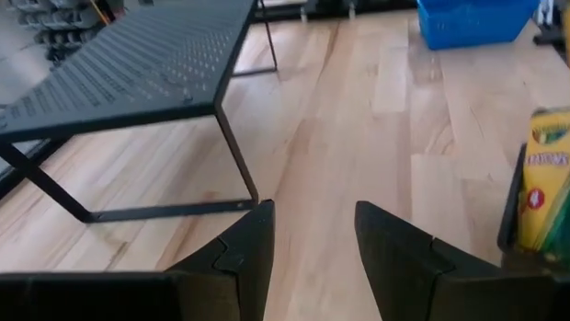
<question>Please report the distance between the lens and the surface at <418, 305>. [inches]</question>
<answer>About 2.5 inches</answer>
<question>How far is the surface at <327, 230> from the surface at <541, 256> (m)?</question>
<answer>About 0.156 meters</answer>
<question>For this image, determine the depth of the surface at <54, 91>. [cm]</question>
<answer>About 28.8 centimeters</answer>
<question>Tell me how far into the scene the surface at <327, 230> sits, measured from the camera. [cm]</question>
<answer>About 27.8 centimeters</answer>
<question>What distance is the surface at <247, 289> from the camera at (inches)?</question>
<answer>About 2.7 inches</answer>
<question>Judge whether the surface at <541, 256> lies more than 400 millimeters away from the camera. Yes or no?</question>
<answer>No</answer>
